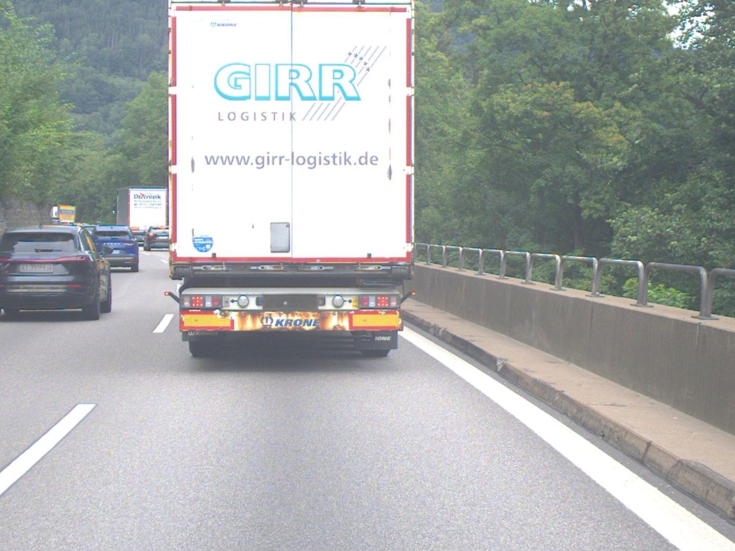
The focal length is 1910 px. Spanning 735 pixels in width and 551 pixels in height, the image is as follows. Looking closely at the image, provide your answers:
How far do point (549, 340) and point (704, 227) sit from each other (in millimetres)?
14242

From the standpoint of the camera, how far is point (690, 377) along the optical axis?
14.9m

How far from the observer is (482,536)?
9.56 meters

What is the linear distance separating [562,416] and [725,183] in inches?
842

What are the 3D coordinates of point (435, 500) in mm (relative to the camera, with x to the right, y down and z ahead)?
(385, 1266, 10813)

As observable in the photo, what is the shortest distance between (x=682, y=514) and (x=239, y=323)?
9.58 m

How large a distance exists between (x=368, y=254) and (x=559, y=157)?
35.6 m

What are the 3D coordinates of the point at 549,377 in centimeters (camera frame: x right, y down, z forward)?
(170, 95, 1787)

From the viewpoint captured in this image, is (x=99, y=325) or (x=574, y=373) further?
(x=99, y=325)

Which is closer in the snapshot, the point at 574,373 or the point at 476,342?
the point at 574,373

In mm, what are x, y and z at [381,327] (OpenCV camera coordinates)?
(137, 527, 19428)

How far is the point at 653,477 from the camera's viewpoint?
1187 centimetres

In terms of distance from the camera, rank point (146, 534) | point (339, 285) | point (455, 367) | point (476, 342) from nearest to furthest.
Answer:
point (146, 534) → point (455, 367) → point (339, 285) → point (476, 342)

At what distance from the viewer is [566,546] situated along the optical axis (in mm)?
9309

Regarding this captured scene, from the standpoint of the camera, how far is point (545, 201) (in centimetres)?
6017

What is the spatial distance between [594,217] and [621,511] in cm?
4693

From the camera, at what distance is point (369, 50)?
62.8ft

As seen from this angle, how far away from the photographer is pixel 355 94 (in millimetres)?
19125

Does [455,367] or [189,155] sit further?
[455,367]

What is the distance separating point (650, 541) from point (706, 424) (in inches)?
179

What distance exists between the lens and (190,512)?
34.3 feet

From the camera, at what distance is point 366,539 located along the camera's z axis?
9.58m

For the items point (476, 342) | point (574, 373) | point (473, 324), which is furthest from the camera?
point (473, 324)
